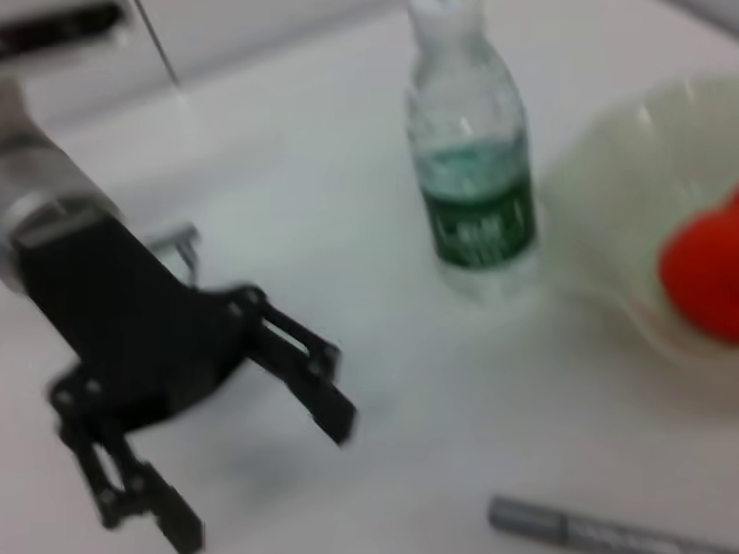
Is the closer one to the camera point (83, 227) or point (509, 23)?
point (83, 227)

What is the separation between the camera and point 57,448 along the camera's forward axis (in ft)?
1.410

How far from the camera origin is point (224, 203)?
56.9 cm

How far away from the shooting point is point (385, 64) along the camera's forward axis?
2.205ft

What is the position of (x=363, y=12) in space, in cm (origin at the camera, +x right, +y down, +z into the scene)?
(-0.6, -25.7, 75.1)

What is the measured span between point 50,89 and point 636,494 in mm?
607

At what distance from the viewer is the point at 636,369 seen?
37.9 cm

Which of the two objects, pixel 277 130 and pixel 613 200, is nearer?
pixel 613 200

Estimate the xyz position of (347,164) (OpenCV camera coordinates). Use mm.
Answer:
(-16, -83, 570)

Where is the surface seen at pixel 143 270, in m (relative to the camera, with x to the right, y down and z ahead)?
(-0.090, -0.003, 0.309)

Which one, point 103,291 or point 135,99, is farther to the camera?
point 135,99

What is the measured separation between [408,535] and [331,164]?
30.6 cm

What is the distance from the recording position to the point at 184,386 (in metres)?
0.284

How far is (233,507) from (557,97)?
14.61 inches

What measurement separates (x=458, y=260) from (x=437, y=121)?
0.278ft

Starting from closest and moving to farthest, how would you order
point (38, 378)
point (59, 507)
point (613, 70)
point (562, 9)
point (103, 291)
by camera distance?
point (103, 291) < point (59, 507) < point (38, 378) < point (613, 70) < point (562, 9)

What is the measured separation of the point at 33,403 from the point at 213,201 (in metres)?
0.191

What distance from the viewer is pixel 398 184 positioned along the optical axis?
53.6 cm

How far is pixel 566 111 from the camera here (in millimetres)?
552

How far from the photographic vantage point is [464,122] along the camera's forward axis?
359mm

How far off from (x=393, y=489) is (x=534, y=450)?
0.068 m

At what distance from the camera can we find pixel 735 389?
0.360m

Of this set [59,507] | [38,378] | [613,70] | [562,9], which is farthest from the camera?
[562,9]
